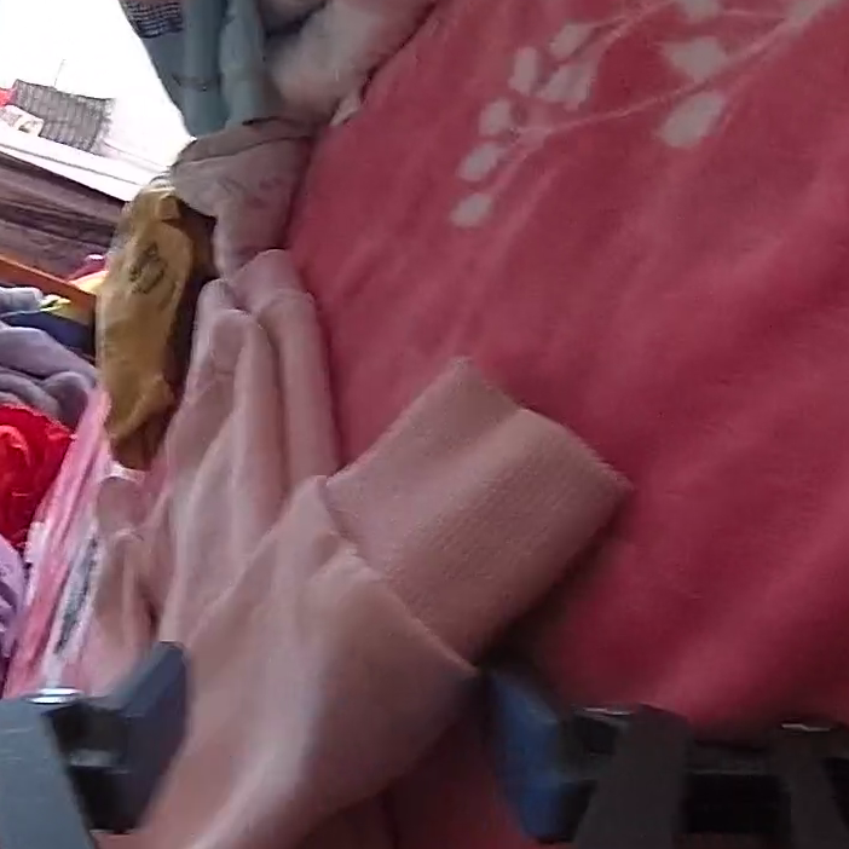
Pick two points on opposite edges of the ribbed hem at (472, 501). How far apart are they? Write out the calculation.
Real size: about 3.5 cm
Endpoints: (387, 584), (554, 424)
Size in the image = sqrt((554 - 387)^2 + (584 - 424)^2) = 231 px
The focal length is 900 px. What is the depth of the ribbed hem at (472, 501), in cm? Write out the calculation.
Distance from the camera = focal length * real size / size in the image = 900 * 3.5 / 231 = 13.6 cm
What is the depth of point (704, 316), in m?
0.14
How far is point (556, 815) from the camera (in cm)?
8.4
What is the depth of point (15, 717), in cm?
8.6
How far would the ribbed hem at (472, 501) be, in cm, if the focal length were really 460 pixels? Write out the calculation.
Distance from the camera = focal length * real size / size in the image = 460 * 3.5 / 231 = 7.0 cm
